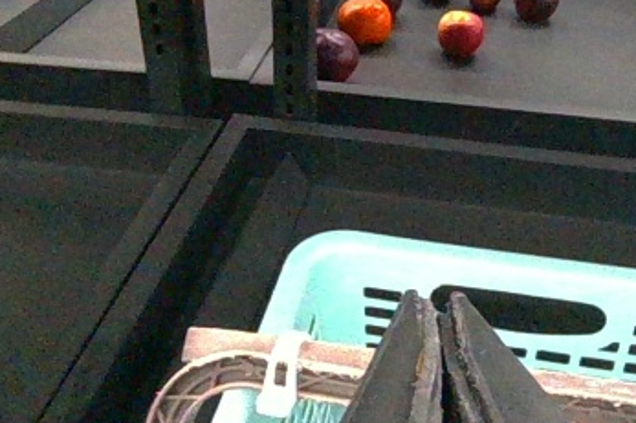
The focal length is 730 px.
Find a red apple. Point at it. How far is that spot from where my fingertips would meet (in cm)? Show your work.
Where the fingertips would meet: pixel (430, 314), depth: about 10.2 cm
Red apple: pixel (462, 30), depth: about 125.8 cm
Forward = object depth - fingertip depth = 125.8 - 10.2 = 115.6 cm
Right of the fingertips: about 15.7 cm
Down from the fingertips: about -24.5 cm
Straight-line distance = sqrt(forward^2 + right^2 + down^2) = sqrt(115.6^2 + 15.7^2 + (-24.5)^2) = 119.2 cm
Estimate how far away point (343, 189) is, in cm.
87.2
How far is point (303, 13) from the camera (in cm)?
80.6
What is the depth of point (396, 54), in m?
1.276
